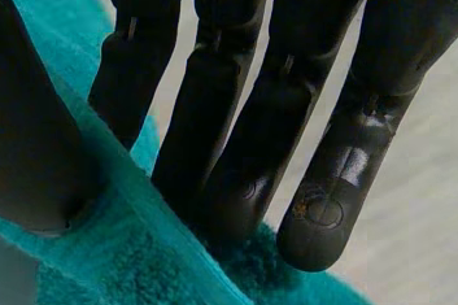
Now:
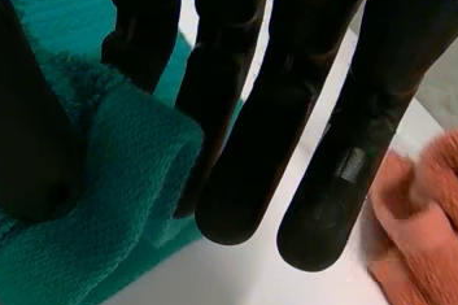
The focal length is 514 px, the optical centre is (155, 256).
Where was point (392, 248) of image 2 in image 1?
out of view
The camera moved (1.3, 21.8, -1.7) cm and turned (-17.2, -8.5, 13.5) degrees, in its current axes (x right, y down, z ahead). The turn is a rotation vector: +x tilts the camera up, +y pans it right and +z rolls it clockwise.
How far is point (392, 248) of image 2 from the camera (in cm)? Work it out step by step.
Same point in image 1: out of view, so can't triangulate
Depth ≈ 24.6 cm
